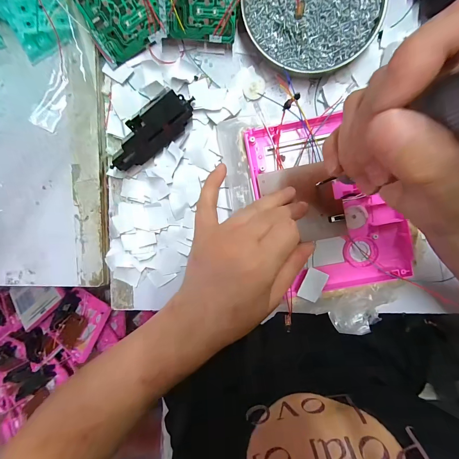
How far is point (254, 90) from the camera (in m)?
0.272
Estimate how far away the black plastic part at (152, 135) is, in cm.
26.4
